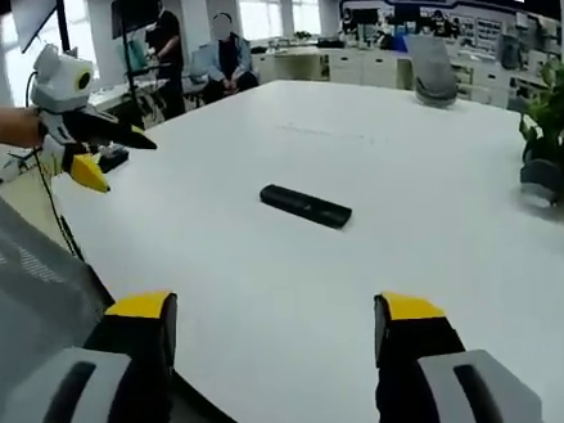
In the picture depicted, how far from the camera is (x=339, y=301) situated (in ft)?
0.904

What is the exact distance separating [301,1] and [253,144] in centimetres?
596.3

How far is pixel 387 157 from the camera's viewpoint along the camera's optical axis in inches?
20.21

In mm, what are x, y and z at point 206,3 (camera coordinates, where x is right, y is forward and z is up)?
(-1138, 3018, 3060)

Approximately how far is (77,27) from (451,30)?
6.382m

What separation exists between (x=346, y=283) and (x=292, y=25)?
611.4 centimetres

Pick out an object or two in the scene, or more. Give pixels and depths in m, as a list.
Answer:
- tabletop [303, 277]: 0.309 m

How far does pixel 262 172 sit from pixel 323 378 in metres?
0.389

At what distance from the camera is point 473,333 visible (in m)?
0.205

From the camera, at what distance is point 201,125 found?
819 mm

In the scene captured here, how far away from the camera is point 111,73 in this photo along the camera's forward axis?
127.81 inches

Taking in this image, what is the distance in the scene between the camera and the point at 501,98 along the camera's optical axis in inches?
66.30

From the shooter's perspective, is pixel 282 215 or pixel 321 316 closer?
pixel 321 316

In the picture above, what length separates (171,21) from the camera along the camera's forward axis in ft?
6.982

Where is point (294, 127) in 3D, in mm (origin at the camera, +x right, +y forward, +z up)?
(35, 700, 224)

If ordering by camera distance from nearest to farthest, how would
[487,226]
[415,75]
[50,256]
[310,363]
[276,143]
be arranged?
[310,363] → [50,256] → [487,226] → [276,143] → [415,75]

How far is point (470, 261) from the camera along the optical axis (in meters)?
0.278

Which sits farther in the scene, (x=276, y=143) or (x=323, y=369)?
(x=276, y=143)
